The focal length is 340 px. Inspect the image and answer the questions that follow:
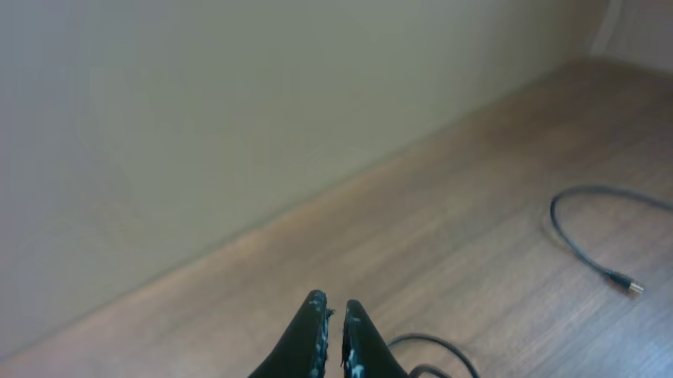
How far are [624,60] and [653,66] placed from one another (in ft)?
0.188

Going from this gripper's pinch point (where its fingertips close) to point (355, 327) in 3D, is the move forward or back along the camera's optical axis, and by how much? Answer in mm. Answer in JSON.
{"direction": "back", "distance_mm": 23}

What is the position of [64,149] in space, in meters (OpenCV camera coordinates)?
(-0.296, -0.044, 0.367)

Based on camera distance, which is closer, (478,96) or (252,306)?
(252,306)

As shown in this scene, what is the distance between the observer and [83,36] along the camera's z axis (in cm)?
32.4

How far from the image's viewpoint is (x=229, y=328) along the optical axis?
1.467 feet

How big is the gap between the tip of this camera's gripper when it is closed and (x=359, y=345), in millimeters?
32

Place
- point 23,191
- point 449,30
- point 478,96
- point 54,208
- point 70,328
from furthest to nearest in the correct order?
point 478,96, point 449,30, point 70,328, point 54,208, point 23,191

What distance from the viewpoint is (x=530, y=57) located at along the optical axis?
2.370ft

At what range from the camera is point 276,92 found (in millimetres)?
465

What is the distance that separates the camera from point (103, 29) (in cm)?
33.0

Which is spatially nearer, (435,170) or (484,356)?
(484,356)

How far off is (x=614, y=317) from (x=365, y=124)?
420 mm

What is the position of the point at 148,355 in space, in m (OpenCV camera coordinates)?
(-0.243, 0.215, 0.437)

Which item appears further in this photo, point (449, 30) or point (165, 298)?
point (449, 30)

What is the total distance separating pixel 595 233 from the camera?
0.464 meters

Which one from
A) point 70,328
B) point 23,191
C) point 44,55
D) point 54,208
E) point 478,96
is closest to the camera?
point 44,55

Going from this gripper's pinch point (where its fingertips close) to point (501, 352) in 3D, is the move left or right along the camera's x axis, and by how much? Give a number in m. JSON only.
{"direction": "right", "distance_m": 0.183}

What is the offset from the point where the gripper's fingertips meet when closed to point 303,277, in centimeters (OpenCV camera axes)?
(-4.7, 9.2, 39.1)

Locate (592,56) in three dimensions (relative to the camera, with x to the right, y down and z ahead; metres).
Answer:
(0.620, -0.325, 0.817)

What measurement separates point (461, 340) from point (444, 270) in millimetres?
95

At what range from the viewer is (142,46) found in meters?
0.354

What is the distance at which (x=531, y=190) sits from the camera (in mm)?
539

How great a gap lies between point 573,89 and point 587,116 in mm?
105

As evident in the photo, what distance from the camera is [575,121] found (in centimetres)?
64.8

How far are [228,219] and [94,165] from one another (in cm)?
19.8

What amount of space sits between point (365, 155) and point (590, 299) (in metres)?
0.386
